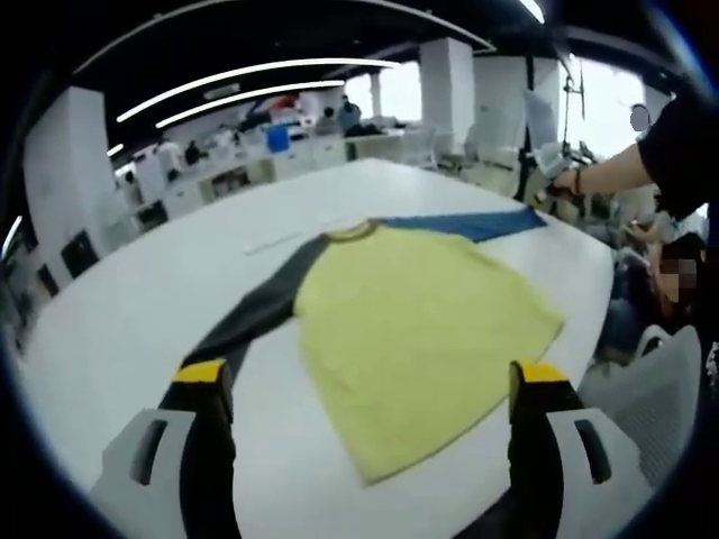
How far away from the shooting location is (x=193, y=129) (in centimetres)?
413.6

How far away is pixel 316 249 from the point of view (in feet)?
1.46

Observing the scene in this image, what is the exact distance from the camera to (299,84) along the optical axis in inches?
187.50

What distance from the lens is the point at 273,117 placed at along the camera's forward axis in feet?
15.93

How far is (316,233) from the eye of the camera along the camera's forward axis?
0.52 m

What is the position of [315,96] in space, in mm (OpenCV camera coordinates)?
(-1397, -4375, 5014)

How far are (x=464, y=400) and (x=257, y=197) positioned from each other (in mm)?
892

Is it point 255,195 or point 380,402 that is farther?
point 255,195

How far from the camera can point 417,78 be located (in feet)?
13.30

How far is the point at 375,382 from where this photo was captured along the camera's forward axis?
225mm

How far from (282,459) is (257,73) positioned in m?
6.55

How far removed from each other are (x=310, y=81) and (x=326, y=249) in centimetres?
674.3

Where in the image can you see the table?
(134,326)

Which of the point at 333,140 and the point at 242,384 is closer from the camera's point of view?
the point at 242,384

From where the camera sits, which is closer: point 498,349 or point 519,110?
point 498,349

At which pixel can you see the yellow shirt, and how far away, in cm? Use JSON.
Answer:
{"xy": [421, 332], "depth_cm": 27.5}

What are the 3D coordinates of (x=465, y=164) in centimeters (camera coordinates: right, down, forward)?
(147.8, -150.7, 320.7)

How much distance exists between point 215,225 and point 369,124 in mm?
2513

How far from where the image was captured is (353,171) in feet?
3.21
